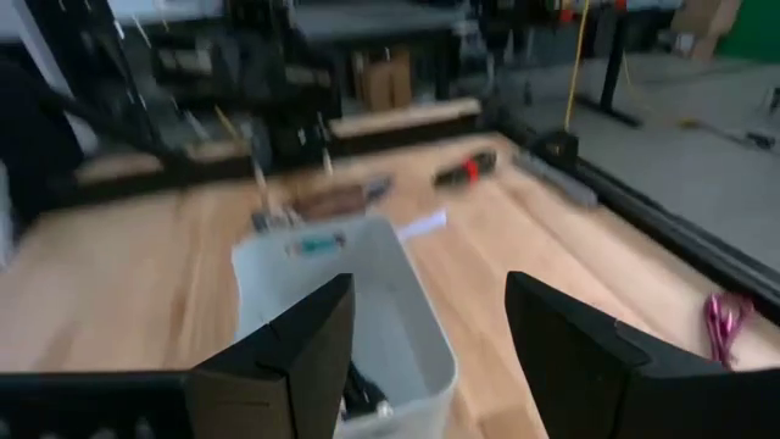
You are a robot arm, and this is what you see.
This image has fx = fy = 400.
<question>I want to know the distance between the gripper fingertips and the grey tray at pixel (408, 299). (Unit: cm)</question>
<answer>22</answer>
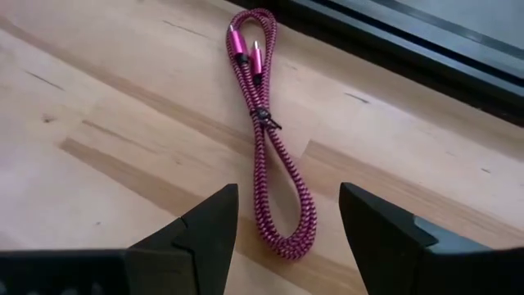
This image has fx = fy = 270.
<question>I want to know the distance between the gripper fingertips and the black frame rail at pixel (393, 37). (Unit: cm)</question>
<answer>13</answer>
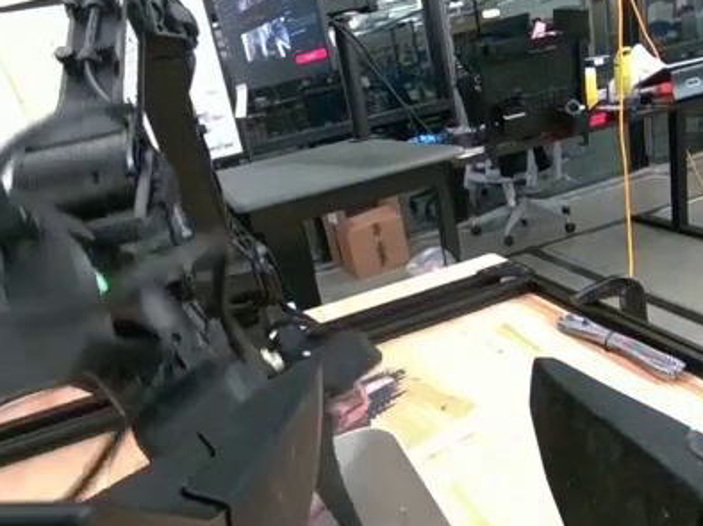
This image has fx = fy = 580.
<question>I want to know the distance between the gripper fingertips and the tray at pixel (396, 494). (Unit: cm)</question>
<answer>32</answer>
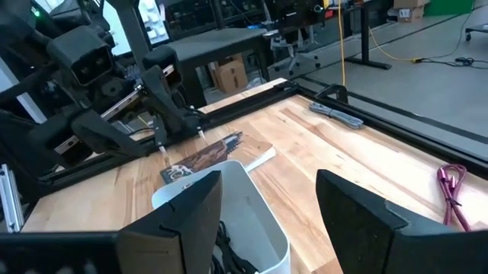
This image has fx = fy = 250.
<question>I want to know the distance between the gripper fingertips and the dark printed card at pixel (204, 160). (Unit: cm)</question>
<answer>45</answer>
